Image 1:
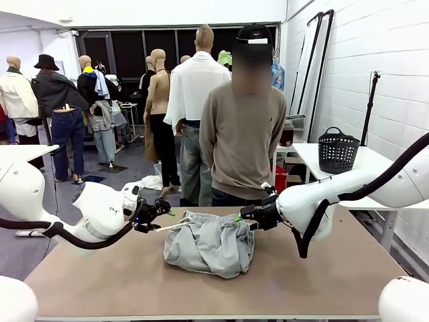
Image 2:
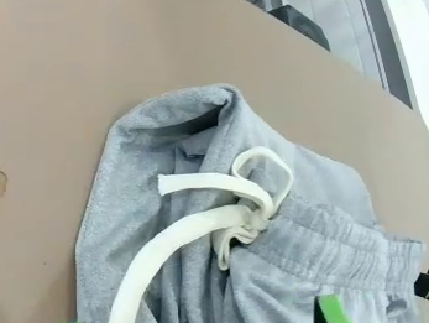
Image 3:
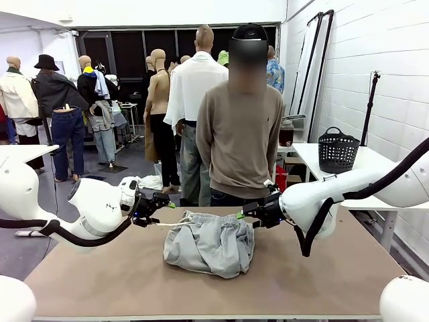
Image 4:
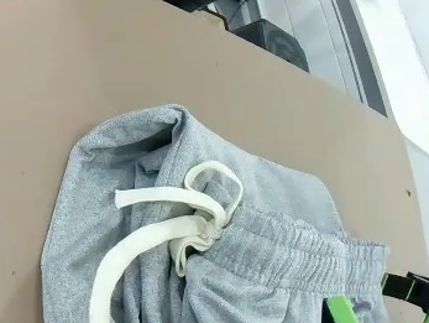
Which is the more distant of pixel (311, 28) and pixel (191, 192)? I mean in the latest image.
pixel (311, 28)
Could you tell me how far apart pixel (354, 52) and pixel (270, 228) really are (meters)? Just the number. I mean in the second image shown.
1.860
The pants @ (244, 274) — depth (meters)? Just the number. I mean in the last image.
0.249
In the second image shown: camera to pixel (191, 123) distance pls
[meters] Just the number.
0.247
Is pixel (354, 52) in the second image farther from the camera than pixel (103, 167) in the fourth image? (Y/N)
Y
